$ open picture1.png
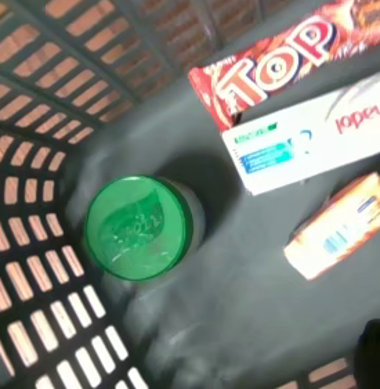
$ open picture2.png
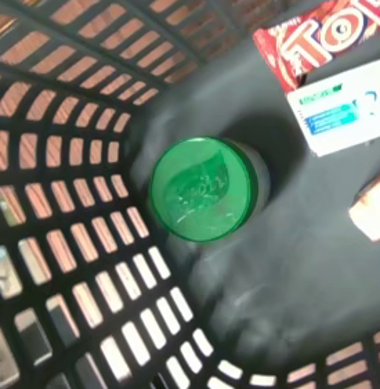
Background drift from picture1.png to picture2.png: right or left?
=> right
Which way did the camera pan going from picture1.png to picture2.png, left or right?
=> left
